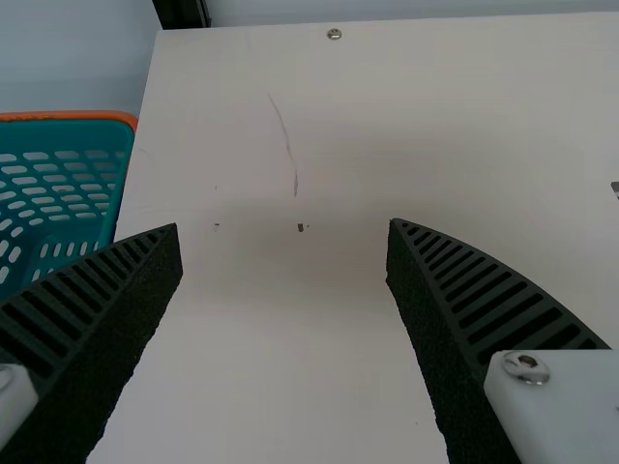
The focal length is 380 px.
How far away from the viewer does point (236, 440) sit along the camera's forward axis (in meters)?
0.21

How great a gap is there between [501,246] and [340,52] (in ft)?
0.72

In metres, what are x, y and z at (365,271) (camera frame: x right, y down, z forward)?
(0.037, 0.030, 0.252)

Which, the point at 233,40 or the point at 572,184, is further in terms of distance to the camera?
the point at 233,40

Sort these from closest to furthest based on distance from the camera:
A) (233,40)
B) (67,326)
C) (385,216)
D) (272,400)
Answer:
(67,326) < (272,400) < (385,216) < (233,40)

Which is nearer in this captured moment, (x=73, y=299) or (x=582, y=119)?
(x=73, y=299)

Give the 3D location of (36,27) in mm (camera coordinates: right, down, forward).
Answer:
(-299, -217, 409)

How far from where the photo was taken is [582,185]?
0.930ft

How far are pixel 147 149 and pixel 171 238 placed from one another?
197mm

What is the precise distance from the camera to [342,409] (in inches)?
8.45

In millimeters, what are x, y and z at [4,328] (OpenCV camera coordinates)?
(-62, 21, 76)

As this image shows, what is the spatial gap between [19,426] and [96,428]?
0.03 meters

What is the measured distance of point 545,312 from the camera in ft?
0.27

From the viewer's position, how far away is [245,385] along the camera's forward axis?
0.22 m

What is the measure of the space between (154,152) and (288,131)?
0.11 m

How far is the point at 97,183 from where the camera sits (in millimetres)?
445

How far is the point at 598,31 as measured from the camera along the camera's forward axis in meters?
0.36

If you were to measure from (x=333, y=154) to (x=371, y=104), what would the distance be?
6.1 cm

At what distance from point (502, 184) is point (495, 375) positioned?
0.820ft

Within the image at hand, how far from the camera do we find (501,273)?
9.5 centimetres

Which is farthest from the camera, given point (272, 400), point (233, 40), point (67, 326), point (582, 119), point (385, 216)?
point (233, 40)

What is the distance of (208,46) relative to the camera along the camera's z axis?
0.35 meters

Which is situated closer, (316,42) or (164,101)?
(164,101)
